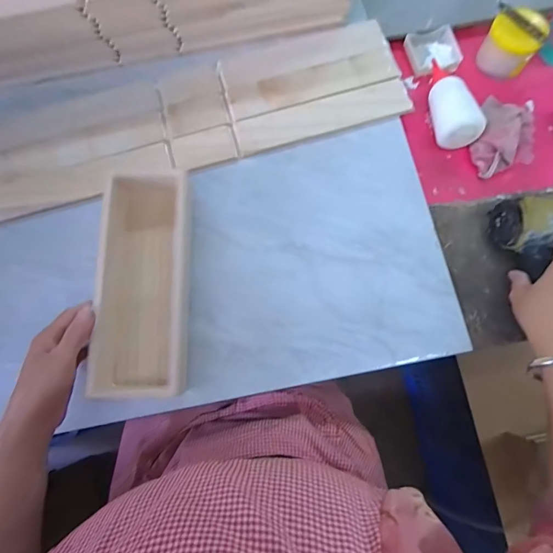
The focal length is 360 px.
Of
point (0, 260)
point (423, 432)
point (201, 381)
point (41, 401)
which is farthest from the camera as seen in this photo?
point (423, 432)

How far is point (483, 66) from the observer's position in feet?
1.913

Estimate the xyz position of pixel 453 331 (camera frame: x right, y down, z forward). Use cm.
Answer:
(23.4, 7.2, 47.5)

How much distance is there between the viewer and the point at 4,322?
0.490 m

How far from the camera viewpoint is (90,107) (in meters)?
0.573

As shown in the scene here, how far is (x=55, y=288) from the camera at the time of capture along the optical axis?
20.44 inches

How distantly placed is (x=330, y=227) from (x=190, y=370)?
276 mm

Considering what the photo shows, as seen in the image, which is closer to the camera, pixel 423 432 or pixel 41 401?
pixel 41 401

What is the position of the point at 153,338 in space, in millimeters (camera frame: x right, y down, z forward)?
(-163, 82, 478)

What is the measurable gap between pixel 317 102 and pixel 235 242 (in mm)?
265

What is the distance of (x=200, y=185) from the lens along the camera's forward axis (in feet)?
1.714

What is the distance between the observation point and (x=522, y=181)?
541mm

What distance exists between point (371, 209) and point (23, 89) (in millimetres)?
583

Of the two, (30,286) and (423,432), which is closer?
(30,286)

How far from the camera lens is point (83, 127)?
0.562 meters

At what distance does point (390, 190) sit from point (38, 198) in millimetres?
525

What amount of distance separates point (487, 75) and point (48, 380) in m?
0.754

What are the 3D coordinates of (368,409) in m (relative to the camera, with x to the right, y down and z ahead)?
(0.275, 0.399, 1.082)

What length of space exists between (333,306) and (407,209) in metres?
0.176

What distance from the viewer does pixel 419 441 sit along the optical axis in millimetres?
1040

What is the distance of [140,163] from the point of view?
512mm

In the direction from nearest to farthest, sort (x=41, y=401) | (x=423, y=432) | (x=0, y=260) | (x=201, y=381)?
1. (x=41, y=401)
2. (x=201, y=381)
3. (x=0, y=260)
4. (x=423, y=432)

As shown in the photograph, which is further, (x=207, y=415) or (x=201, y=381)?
(x=207, y=415)
